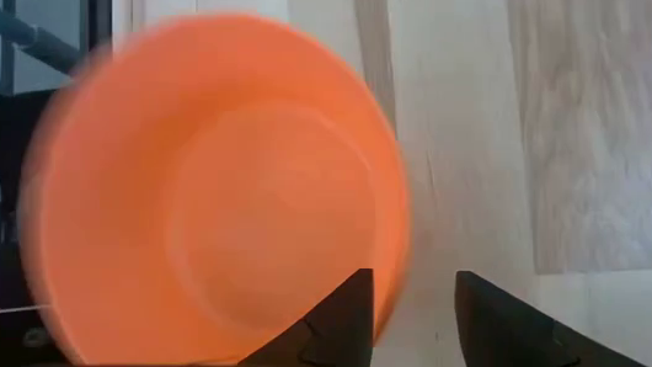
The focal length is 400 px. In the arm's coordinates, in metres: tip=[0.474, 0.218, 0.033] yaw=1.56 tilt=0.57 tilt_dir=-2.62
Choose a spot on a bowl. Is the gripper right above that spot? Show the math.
Bowl: pixel (215, 203)
Going straight down, the gripper lands at: (436, 282)
Gap right in the image ≈ -0.082 m
Gap up in the image ≈ 0.029 m
Image right, in the arm's axes = (cos(yaw), sin(yaw)) = (cos(1.56), sin(1.56)) = (0.011, 1.000)
Image up, in the arm's axes = (-sin(yaw), cos(yaw)) = (-1.000, 0.011)
Move = gap right × image right + gap up × image up = -0.082 × (0.011, 1.000) + 0.029 × (-1.000, 0.011) = (-0.030, -0.082) m
Goal = tip + move = (0.474, 0.218) + (-0.030, -0.082) = (0.444, 0.136) m
Distance to move = √((-0.030)² + (-0.082)²) = 0.087 m
Lined up (within 0.02 m)? 0.087 ≥ 0.02, so no
